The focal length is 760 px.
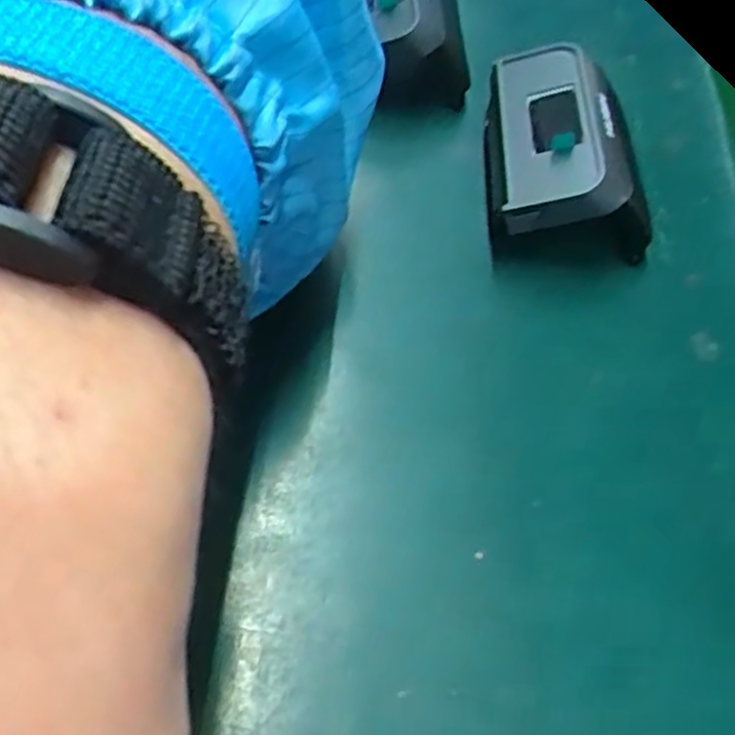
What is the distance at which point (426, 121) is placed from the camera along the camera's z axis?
0.26 metres

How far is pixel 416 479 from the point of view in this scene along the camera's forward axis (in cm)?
17.5

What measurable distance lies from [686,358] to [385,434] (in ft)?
0.29

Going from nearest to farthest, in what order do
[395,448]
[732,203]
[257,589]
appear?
1. [257,589]
2. [395,448]
3. [732,203]

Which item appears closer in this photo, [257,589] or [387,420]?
[257,589]

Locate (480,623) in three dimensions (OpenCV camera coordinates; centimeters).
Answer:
(2.4, 5.3, 15.7)

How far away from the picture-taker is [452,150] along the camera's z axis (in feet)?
0.81

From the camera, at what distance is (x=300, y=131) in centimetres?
13.9

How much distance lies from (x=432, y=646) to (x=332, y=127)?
0.11m

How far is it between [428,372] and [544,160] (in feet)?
0.25

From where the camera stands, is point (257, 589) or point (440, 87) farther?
point (440, 87)

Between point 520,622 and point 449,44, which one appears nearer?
point 520,622

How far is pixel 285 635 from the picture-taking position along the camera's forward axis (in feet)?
0.50

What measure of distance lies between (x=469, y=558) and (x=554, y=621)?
2.2 centimetres

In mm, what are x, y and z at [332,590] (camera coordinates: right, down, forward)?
(-7, 47, 157)

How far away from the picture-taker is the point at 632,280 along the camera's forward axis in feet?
0.73

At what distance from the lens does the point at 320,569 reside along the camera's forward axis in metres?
0.16

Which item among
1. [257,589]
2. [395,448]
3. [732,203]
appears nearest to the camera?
[257,589]

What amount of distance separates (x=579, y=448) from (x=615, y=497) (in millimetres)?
14

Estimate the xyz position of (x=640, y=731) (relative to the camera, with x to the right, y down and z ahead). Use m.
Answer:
(0.054, 0.072, 0.150)

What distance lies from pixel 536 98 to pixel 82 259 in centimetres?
19.5

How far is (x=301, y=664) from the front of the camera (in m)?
0.15

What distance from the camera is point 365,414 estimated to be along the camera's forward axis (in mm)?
184
